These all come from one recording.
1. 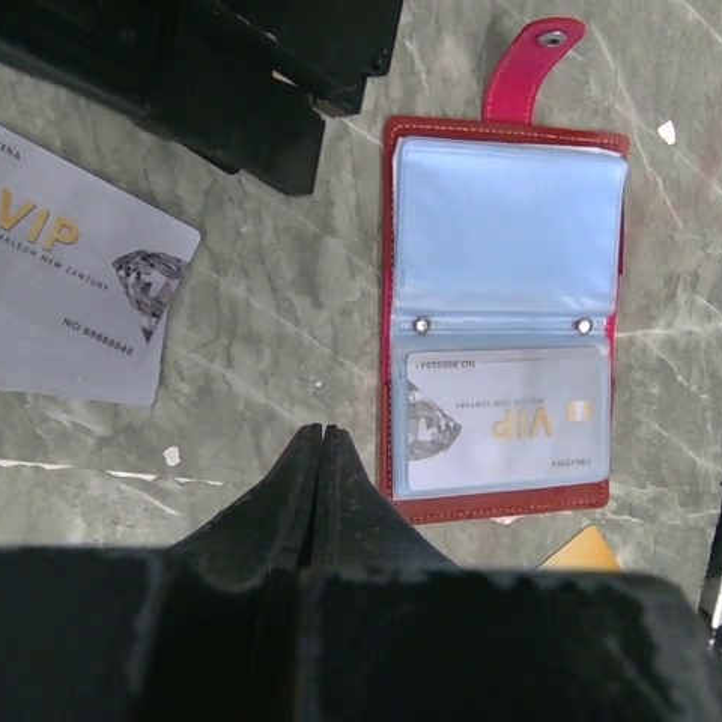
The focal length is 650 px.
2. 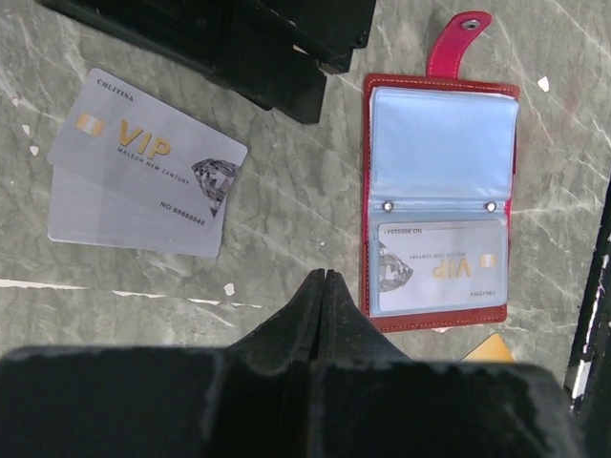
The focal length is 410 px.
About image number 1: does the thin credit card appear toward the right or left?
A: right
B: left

A

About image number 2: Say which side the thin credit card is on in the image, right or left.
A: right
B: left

A

